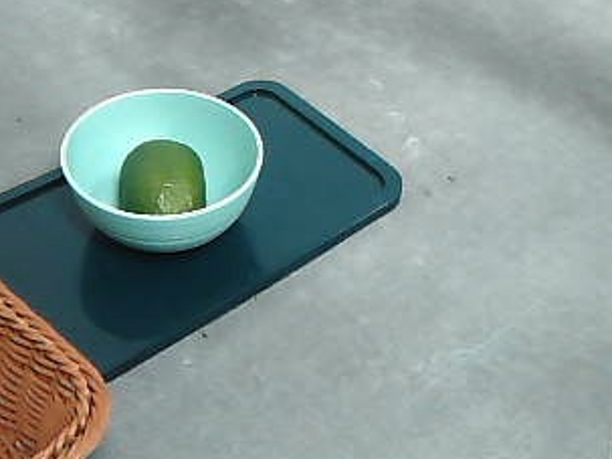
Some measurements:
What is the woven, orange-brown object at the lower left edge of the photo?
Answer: It is a wicker basket, only partly in view.
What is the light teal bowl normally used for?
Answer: It is normally used for holding or serving food.
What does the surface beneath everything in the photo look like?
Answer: It is a grey, mottled surface that looks like concrete.
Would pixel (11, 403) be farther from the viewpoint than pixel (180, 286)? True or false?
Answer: False
